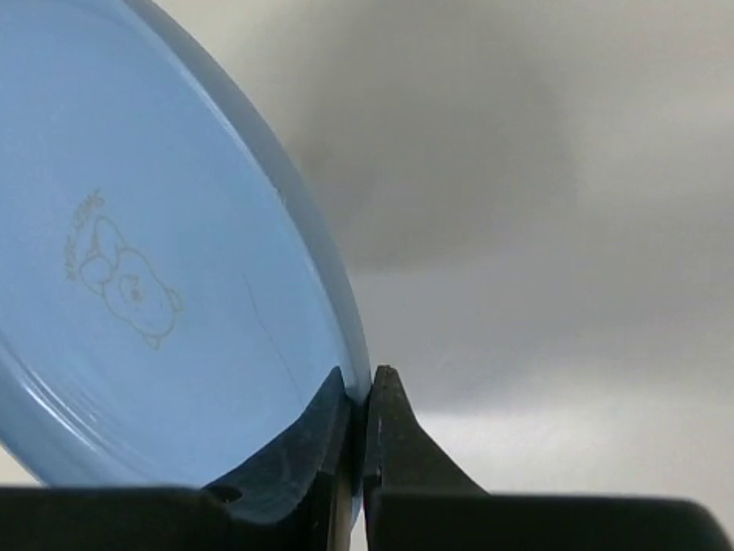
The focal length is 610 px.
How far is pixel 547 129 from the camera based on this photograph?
253 millimetres

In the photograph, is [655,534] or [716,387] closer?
[655,534]

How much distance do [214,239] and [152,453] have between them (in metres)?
0.095

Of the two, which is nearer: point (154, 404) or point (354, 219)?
point (154, 404)

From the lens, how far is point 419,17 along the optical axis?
265mm

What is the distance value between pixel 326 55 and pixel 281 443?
0.231 meters

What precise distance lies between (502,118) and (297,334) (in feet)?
0.499

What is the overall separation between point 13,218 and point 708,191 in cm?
25.1

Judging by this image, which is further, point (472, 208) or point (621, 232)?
point (472, 208)

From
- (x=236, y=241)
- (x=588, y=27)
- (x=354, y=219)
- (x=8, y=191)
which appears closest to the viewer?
(x=236, y=241)

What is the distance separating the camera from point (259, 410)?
6.97 inches

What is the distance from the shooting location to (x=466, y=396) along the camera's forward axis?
292 millimetres

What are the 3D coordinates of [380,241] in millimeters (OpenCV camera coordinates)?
(7, -16, 294)

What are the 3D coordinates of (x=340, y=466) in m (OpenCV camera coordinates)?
(-0.004, 0.027, 0.084)

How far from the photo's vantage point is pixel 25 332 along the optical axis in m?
0.222

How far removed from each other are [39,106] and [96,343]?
78mm

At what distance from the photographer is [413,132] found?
277mm

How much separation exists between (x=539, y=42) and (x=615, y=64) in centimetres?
3.1

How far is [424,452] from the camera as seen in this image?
0.089 meters

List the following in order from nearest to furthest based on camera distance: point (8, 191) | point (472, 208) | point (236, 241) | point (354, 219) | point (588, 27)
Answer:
point (236, 241)
point (8, 191)
point (588, 27)
point (472, 208)
point (354, 219)

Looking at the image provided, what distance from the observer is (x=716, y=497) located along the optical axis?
25.3 centimetres

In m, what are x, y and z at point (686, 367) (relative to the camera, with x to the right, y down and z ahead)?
(0.134, 0.038, 0.248)

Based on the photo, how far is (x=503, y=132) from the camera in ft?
0.854
